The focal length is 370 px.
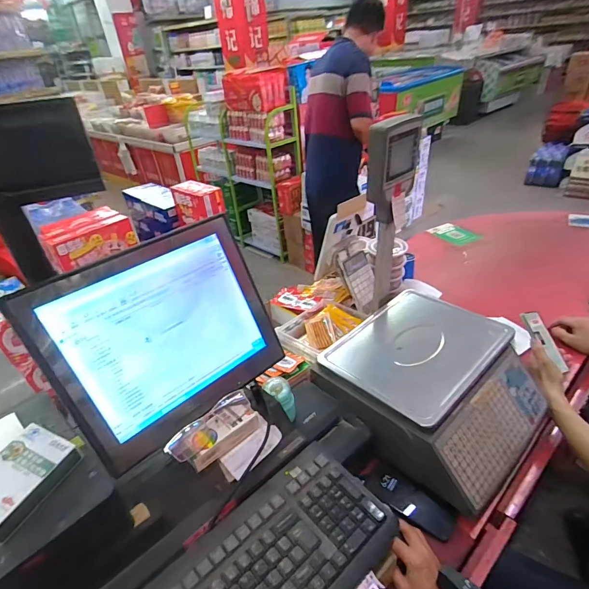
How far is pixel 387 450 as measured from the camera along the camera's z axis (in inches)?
26.63

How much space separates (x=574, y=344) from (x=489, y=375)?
0.434m

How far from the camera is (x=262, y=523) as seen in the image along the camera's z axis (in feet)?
1.442

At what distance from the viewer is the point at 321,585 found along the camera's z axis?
0.392 metres

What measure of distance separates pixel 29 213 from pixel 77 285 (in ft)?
6.061

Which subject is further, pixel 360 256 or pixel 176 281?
pixel 360 256

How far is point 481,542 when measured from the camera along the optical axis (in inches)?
25.21

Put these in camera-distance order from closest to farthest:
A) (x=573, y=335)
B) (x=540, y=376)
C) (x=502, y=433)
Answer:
1. (x=502, y=433)
2. (x=540, y=376)
3. (x=573, y=335)

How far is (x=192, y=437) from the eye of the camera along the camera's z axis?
475 mm

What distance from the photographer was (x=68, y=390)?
41.1 centimetres

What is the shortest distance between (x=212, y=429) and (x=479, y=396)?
0.491 metres

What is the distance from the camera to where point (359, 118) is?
183.3 cm

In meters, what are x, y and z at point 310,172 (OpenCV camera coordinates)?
(0.078, -0.629, 2.080)

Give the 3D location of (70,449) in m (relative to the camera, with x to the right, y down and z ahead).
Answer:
(-0.227, 0.157, 0.357)

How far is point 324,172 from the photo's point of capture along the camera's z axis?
198.6 centimetres

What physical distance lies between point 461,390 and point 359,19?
6.131 feet

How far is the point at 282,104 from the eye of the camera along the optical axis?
268.2 cm

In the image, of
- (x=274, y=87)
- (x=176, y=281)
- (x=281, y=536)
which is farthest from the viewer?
(x=274, y=87)

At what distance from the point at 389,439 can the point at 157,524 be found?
412mm

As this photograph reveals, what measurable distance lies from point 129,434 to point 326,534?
0.279 m

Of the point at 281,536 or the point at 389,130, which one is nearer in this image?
the point at 281,536

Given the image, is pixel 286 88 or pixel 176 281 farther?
pixel 286 88

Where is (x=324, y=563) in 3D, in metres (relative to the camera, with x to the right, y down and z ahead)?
(0.036, 0.323, 0.411)
